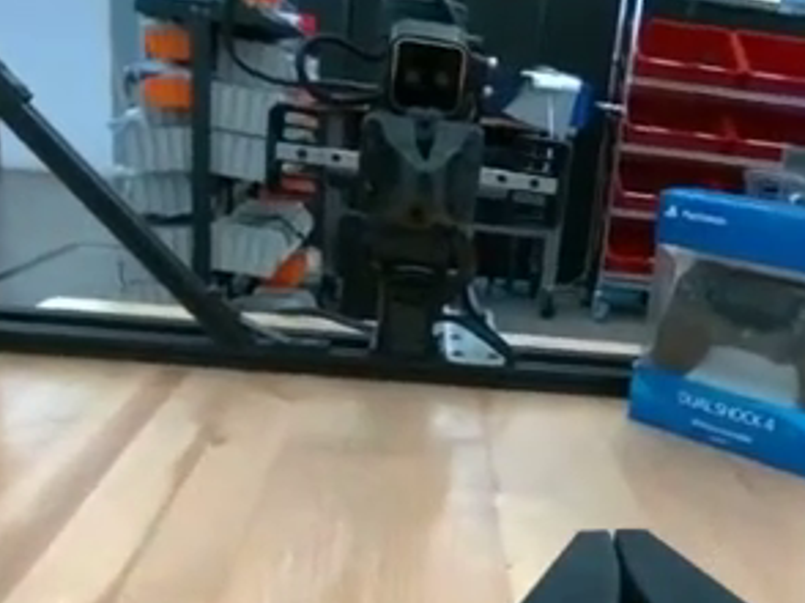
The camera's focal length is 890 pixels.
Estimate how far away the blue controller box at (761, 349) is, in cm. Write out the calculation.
Real size ≈ 18.1 cm
Endpoints: (744, 452), (787, 204)
Size in the image = √((787 - 744)² + (452 - 204)²) = 252 px
Distance from the camera = focal length × real size / size in the image = 890 × 18.1 / 252 = 63.9 cm
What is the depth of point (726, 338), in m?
0.668
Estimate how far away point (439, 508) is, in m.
0.528
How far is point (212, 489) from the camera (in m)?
0.519
